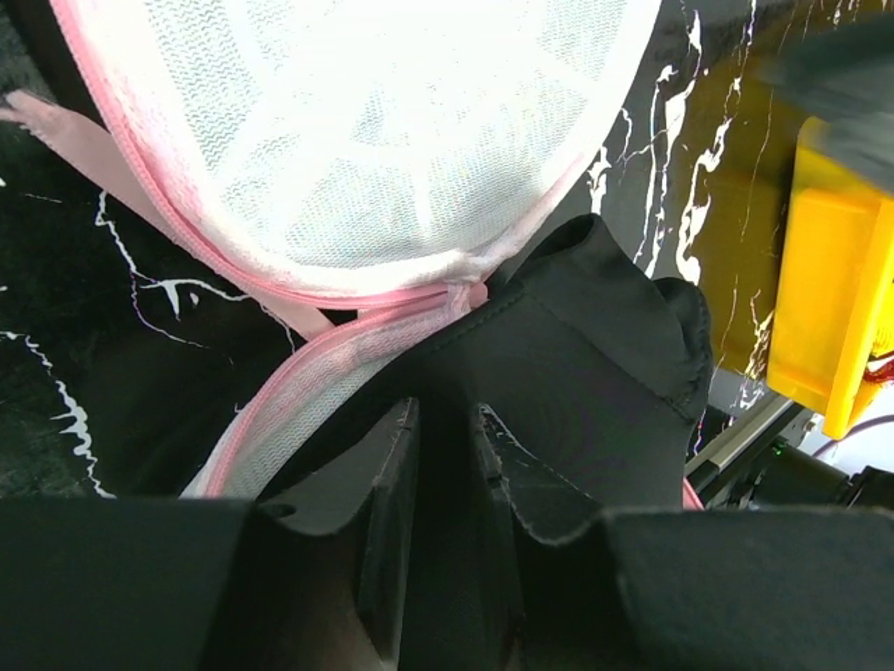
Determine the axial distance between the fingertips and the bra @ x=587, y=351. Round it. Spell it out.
Two centimetres

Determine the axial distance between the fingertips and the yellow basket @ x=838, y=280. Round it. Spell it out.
Fifteen centimetres

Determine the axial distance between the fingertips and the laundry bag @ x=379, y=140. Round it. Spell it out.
Four centimetres

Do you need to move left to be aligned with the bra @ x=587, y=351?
No

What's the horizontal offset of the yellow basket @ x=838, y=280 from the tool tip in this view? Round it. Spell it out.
Right twenty-three centimetres

